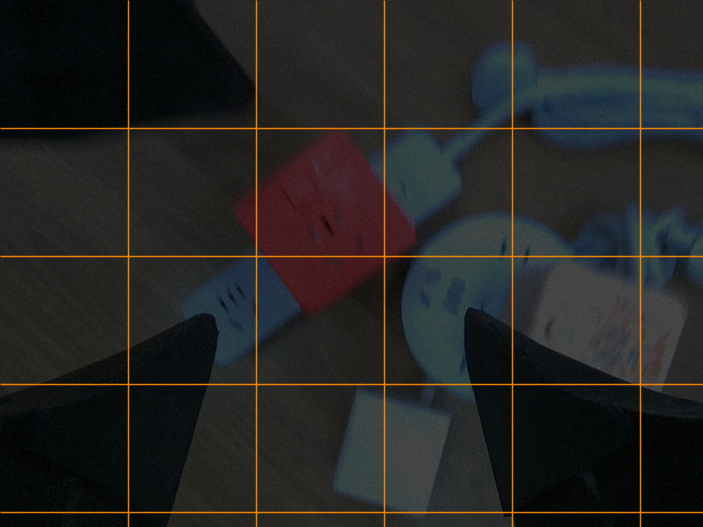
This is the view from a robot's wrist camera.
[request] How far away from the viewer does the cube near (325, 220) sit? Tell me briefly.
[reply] Approximately 18.1 cm.
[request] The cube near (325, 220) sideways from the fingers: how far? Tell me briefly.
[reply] Should be 0.6 cm left.
